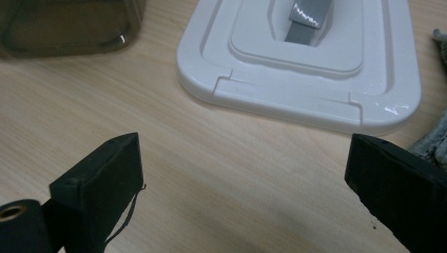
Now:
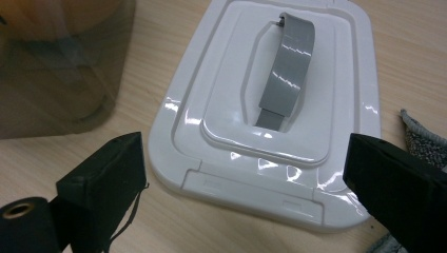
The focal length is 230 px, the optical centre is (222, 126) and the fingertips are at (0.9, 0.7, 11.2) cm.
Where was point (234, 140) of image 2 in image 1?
[263, 54]
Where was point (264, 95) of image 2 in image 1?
[293, 9]
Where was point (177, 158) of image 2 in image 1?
[207, 67]
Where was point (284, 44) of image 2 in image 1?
out of view
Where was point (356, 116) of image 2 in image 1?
[388, 31]
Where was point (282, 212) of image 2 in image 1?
[317, 115]
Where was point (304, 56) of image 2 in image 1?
out of view
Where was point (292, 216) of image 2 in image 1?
[328, 118]
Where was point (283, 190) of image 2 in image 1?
[317, 95]
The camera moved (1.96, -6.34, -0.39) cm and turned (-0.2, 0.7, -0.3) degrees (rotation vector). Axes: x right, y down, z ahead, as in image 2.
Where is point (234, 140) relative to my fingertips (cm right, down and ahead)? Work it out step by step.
Match in image 1: (263, 54)
Lens distortion: small
With the camera's turn undone = (263, 54) rotated by (0.2, -0.7, 0.3) degrees = (261, 53)
Shift in y = 53 - 140 = -87 px
Pixels from centre = 53 - 126 = -73 px
Depth = (focal length · move down - pixels from centre · move ahead) / shift = (230 · (-6.34) - (-73) · (-0.39)) / (-87) = (-1458.2 - 28.47) / (-87) = -1486.67 / (-87) = 17.1 cm
Right of the camera = (x - centre x) · depth / focal length = (234 - 222) · 17.1 / 230 = 0.9 cm
Down from the camera = (y - centre y) · depth / focal length = (140 - 126) · 17.1 / 230 = 1.0 cm
Offset = (right, down, depth) - fingertips = (0.9, 1.0, 17.1) - (0.9, 0.7, 11.2) = (0.0, 0.3, 5.9) cm
Would closing now pinch that exact spot? no
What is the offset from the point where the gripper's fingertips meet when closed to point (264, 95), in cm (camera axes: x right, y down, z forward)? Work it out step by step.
Match in image 1: (293, 9)
Lens distortion: small
With the camera's turn undone = (293, 9) rotated by (0.2, -0.7, 0.3) degrees = (291, 9)
Shift in y = 9 - 95 = -86 px
Pixels from centre = 9 - 126 = -117 px
Depth = (focal length · move down - pixels from centre · move ahead) / shift = (230 · (-6.34) - (-117) · (-0.39)) / (-86) = (-1458.2 - 45.63) / (-86) = -1503.83 / (-86) = 17.5 cm
Right of the camera = (x - centre x) · depth / focal length = (264 - 222) · 17.5 / 230 = 3.2 cm
Down from the camera = (y - centre y) · depth / focal length = (95 - 126) · 17.5 / 230 = -2.4 cm
Offset = (right, down, depth) - fingertips = (3.2, -2.4, 17.5) - (0.9, 0.7, 11.2) = (2.3, -3.1, 6.3) cm
Would closing now pinch that exact spot? no
